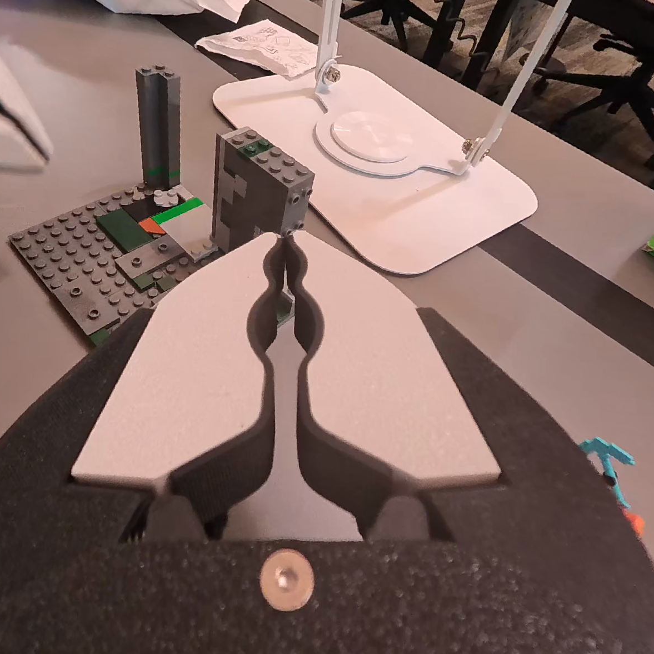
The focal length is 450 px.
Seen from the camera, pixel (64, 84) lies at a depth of 29.7 cm.
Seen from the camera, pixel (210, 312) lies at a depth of 9.3 cm.
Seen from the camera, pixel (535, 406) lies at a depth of 8.0 cm.
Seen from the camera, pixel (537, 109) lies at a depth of 201.6 cm.
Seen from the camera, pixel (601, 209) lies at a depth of 35.0 cm.
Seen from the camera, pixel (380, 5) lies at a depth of 201.5 cm.
